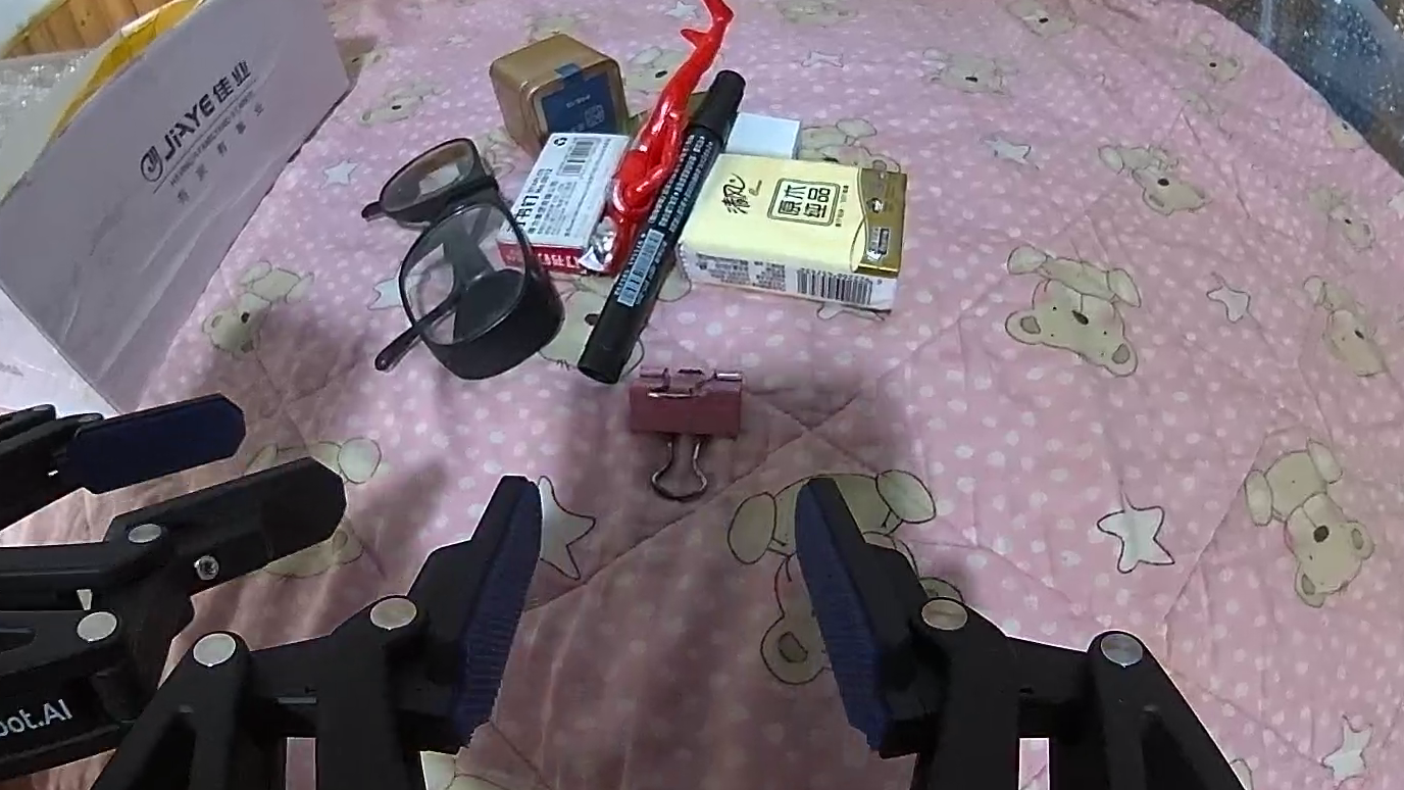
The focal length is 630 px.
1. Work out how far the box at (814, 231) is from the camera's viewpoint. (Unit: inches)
About 8.0 inches.
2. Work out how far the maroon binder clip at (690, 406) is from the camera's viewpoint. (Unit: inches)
About 7.3 inches.
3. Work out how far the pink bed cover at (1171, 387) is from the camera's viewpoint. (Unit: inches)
About 6.5 inches.
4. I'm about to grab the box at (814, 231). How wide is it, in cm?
7.3 centimeters, roughly.
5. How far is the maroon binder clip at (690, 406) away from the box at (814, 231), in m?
About 0.072 meters.
